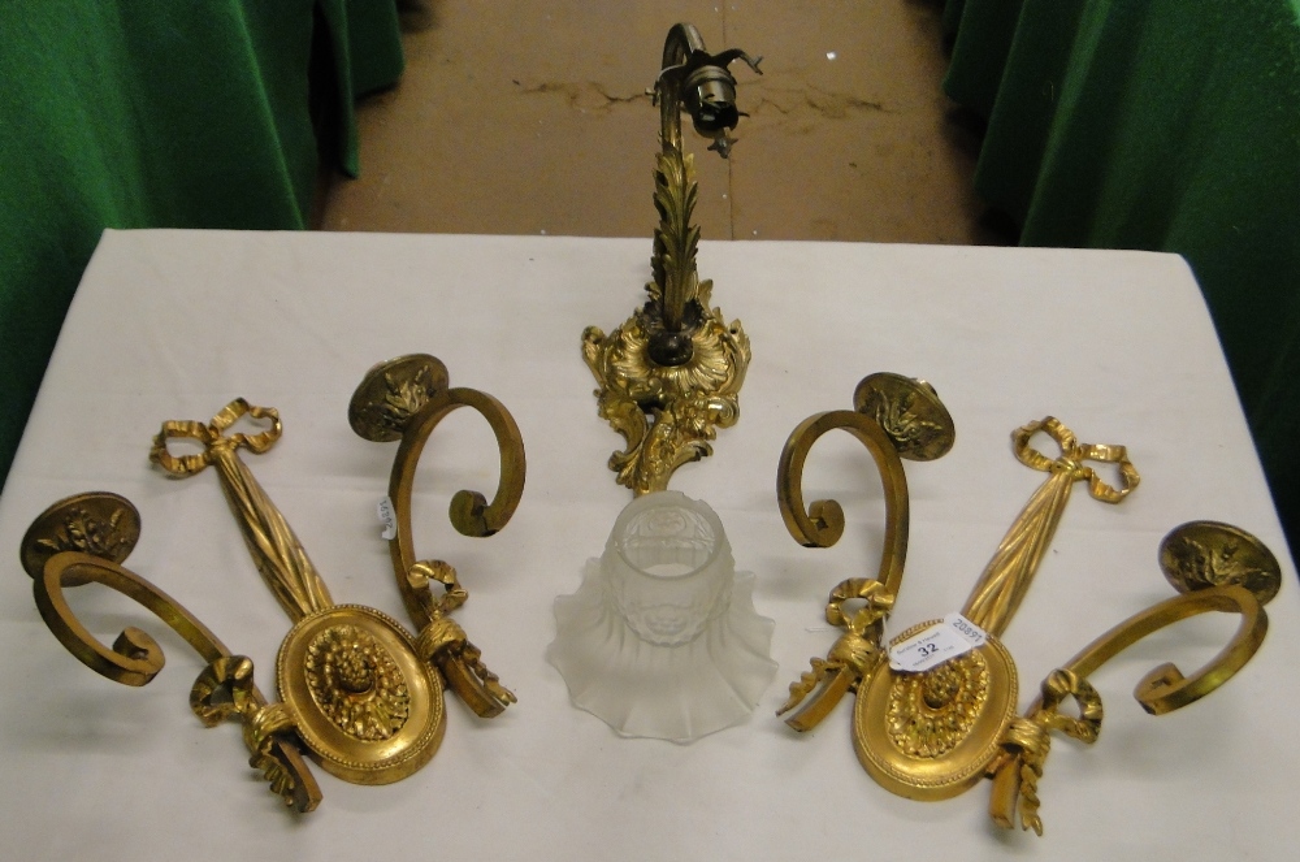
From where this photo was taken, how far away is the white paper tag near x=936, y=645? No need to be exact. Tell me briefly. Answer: 81 cm, roughly.
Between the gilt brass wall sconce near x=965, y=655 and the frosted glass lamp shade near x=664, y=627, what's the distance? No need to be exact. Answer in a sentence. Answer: It's about 17 cm.
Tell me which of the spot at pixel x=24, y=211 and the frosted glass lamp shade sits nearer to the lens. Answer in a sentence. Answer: The frosted glass lamp shade sits closer.
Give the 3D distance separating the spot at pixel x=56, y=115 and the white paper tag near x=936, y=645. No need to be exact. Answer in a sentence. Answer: They're about 66 cm apart.
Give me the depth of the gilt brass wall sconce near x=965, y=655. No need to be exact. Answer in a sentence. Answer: It's about 83 cm away.
